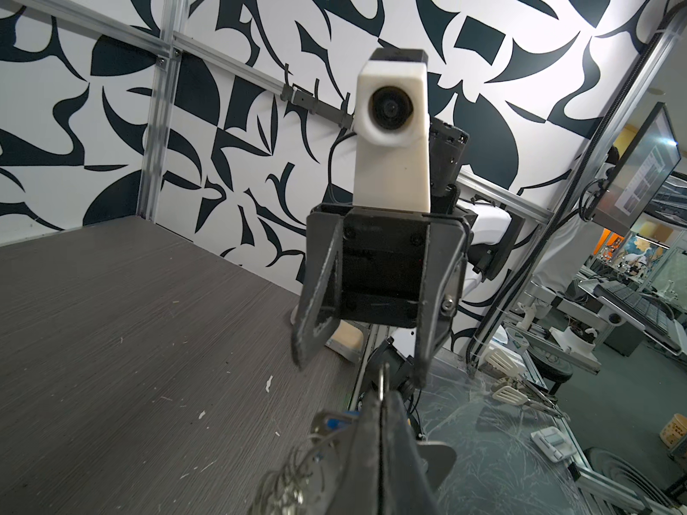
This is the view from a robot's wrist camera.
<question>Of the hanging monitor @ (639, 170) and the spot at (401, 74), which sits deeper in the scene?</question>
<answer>hanging monitor @ (639, 170)</answer>
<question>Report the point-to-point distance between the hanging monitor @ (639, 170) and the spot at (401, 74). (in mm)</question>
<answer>684</answer>
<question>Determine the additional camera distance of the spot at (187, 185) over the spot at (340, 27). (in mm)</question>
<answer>222</answer>
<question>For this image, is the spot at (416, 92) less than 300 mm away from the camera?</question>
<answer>yes</answer>
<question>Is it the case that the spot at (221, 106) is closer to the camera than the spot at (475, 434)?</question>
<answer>no</answer>
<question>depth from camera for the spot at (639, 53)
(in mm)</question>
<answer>516</answer>
